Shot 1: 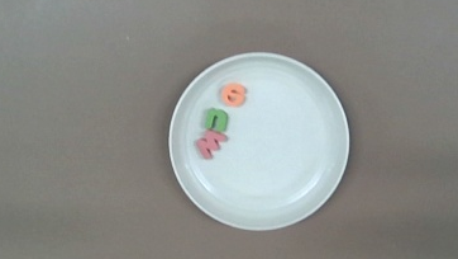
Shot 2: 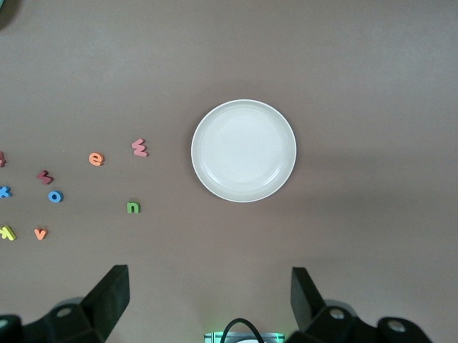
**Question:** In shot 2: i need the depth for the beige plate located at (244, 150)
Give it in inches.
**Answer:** 21.3 inches.

